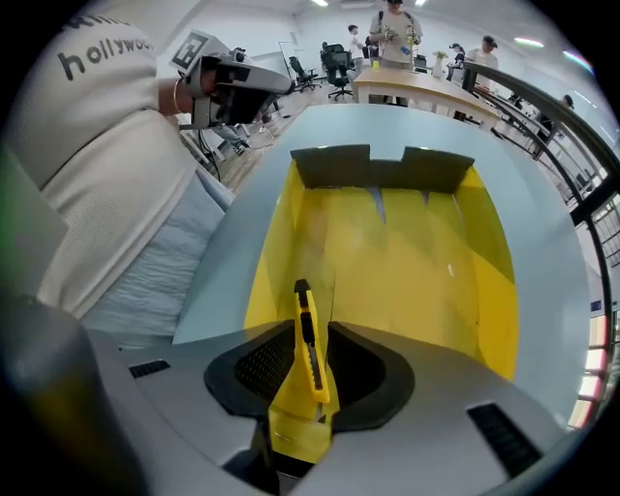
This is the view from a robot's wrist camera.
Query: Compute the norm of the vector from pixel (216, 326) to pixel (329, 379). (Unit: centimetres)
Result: 12.6
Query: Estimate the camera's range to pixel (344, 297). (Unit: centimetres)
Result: 11.5
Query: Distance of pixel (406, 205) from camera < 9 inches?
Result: Yes
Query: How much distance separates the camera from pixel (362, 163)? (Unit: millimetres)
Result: 124
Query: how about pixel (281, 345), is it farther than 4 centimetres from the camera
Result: Yes
